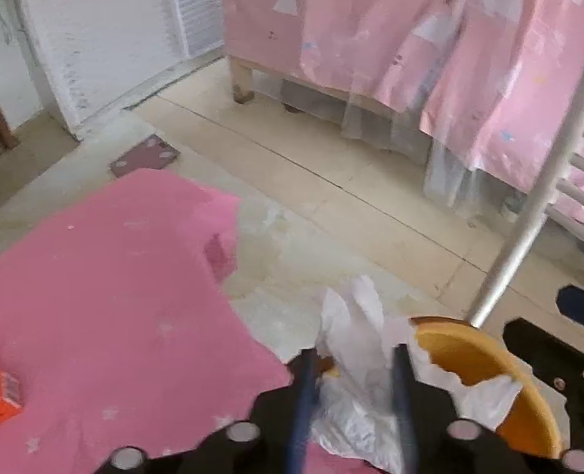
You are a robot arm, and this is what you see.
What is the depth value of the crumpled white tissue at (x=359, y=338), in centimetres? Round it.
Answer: 12
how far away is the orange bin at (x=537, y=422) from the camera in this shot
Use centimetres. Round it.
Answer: 26
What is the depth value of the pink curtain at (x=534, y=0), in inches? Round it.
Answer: 27
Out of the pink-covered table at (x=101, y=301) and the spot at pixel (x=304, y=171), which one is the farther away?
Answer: spot at pixel (x=304, y=171)
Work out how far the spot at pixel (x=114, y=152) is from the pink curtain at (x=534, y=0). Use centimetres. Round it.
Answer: 170
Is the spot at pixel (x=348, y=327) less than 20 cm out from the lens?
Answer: yes
